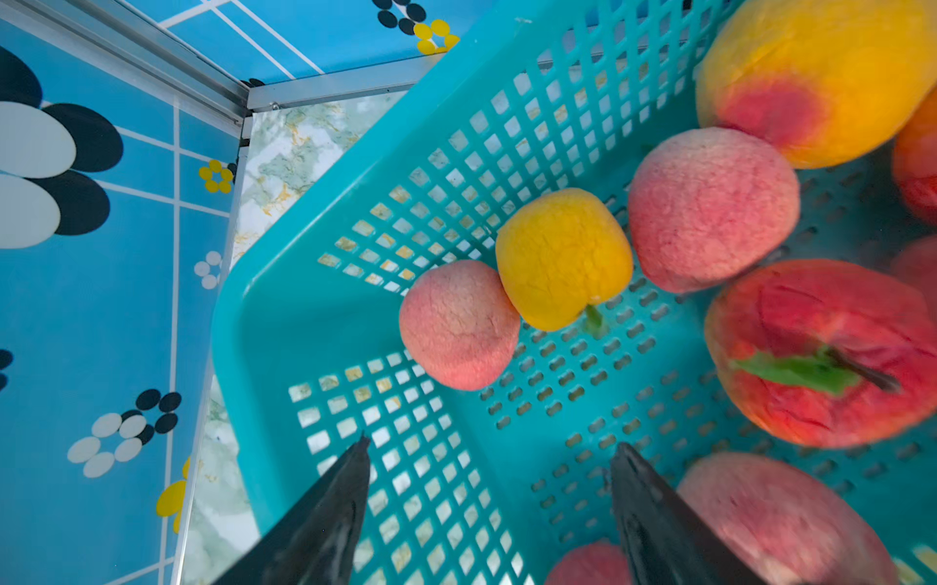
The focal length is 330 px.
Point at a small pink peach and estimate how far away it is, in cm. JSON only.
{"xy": [458, 324], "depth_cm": 15.3}
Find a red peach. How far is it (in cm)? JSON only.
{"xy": [821, 355], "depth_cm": 11.1}
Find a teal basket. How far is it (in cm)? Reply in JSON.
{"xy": [263, 314], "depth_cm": 13.7}
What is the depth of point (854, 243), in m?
0.155
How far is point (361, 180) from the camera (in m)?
0.131
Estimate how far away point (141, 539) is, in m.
0.279
